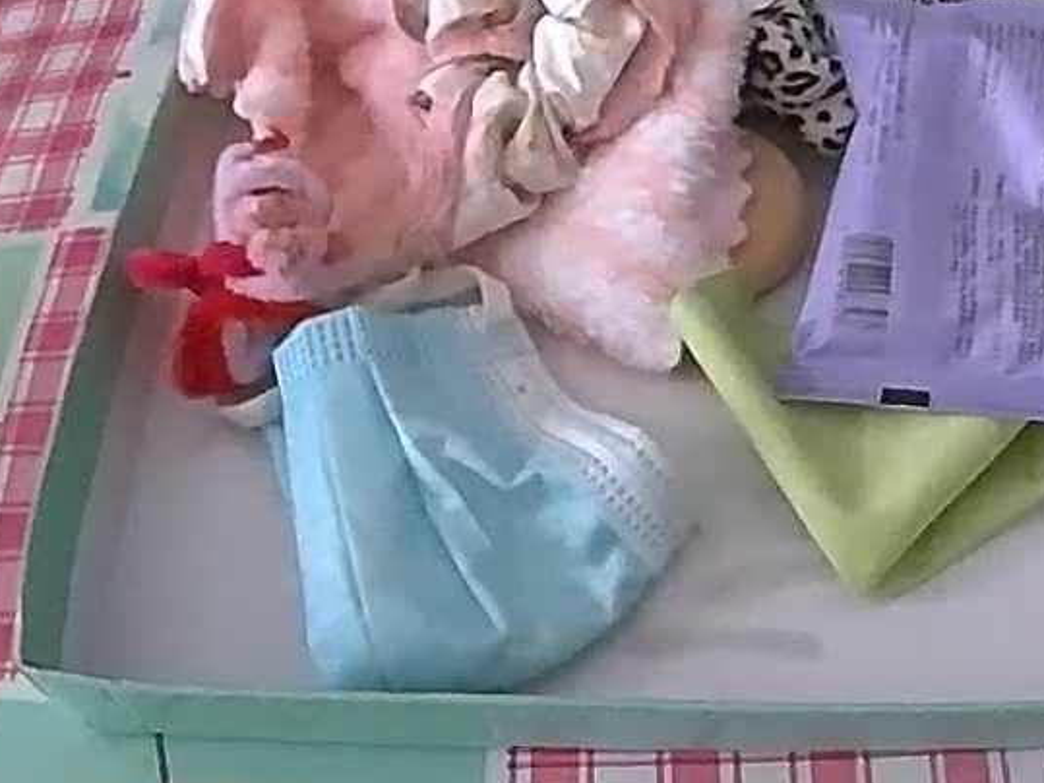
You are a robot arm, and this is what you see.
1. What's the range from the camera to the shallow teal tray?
Somewhere near 20.8 centimeters.
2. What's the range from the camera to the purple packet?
Somewhere near 22.9 centimeters.
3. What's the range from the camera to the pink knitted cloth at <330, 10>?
Somewhere near 26.7 centimeters.
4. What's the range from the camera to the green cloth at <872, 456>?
Somewhere near 22.6 centimeters.
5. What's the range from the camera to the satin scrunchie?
Somewhere near 23.4 centimeters.
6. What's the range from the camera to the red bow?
Somewhere near 23.8 centimeters.
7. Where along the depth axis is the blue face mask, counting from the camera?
It's roughly 21.9 centimeters from the lens.
